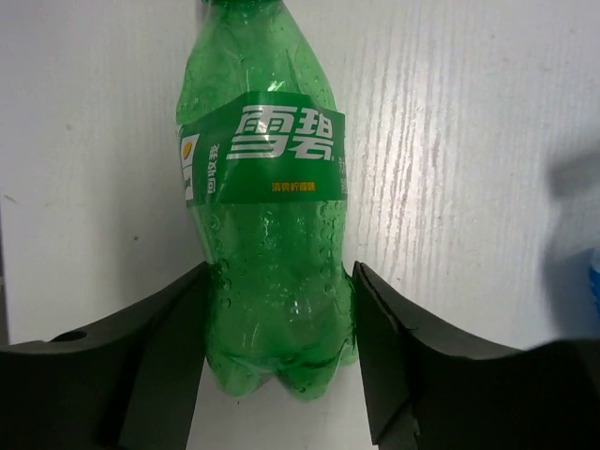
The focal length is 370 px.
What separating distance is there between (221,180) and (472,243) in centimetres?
12.3

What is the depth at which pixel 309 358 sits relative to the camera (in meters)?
0.122

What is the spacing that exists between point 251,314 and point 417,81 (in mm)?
124

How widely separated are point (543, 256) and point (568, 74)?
8.2cm

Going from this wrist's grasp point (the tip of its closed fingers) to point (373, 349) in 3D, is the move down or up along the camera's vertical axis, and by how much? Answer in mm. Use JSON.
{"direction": "down", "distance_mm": 17}

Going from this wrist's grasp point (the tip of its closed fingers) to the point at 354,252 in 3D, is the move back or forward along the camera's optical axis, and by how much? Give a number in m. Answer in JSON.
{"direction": "forward", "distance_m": 0.025}

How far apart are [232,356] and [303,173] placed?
0.212 feet

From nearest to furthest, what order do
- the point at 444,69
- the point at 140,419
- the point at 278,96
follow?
the point at 140,419 → the point at 278,96 → the point at 444,69

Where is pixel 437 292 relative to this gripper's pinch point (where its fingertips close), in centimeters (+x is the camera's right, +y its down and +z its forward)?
(7.2, 1.4, 2.7)

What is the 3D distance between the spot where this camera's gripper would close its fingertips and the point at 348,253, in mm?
39

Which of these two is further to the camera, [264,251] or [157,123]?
[157,123]

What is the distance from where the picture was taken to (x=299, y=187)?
0.114 m

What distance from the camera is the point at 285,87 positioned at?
0.114m

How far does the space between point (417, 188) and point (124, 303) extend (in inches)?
5.99

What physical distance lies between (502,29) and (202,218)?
0.500 feet

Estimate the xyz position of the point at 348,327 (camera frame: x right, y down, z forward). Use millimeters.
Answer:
(18, 36, 134)

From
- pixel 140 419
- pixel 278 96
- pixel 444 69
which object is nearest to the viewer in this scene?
pixel 140 419

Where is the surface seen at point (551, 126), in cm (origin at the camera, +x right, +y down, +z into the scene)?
(11.4, -4.7, 16.4)

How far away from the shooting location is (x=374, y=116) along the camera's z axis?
6.52 inches

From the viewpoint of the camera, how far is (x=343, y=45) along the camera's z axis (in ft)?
0.530

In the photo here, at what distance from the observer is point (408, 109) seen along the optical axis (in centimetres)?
16.5

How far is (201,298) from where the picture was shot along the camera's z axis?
0.122 meters

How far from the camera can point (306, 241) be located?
119 millimetres

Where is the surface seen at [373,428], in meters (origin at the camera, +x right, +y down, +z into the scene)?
(0.021, 0.057, 0.104)

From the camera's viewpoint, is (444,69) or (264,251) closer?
(264,251)

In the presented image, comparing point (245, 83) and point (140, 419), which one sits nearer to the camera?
point (140, 419)

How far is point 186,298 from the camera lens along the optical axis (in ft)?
0.352
